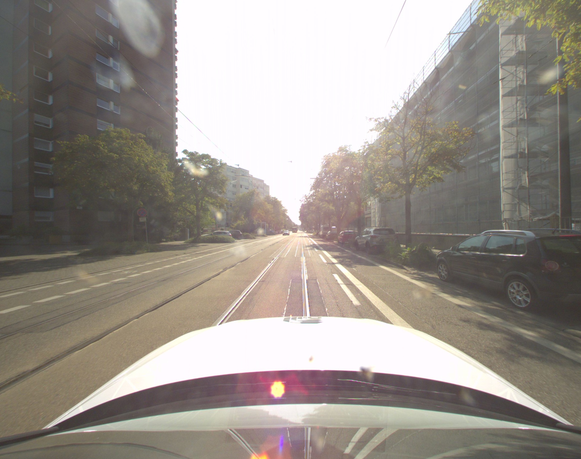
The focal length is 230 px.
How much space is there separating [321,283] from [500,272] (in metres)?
4.08

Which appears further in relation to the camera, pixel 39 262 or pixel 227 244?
pixel 227 244

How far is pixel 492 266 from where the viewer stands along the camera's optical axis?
5.01m

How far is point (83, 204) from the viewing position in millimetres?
28042

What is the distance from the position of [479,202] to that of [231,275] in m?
23.7

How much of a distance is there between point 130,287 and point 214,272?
2565mm

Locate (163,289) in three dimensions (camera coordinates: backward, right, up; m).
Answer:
(-6.24, -3.29, -1.54)

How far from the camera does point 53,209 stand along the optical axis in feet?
95.4

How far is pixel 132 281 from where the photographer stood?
7352 millimetres

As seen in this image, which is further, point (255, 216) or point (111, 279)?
point (255, 216)

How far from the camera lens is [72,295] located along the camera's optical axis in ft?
19.4

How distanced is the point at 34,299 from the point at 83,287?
112cm

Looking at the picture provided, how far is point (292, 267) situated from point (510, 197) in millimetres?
15108

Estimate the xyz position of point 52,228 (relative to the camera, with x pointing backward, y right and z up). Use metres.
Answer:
(-23.95, -23.25, 0.07)

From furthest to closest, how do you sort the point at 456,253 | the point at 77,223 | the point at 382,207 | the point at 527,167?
the point at 382,207 > the point at 77,223 > the point at 527,167 > the point at 456,253

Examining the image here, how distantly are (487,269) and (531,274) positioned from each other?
3.61 ft

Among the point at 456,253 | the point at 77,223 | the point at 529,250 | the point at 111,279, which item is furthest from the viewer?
the point at 77,223

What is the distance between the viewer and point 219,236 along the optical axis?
95.4 feet

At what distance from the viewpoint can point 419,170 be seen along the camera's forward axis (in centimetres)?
1025

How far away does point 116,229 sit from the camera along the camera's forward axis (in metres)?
27.9

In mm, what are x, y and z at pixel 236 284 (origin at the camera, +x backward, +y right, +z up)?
(-6478, -1473, -1478)

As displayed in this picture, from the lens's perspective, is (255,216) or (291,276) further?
(255,216)

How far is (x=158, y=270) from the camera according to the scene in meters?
9.41
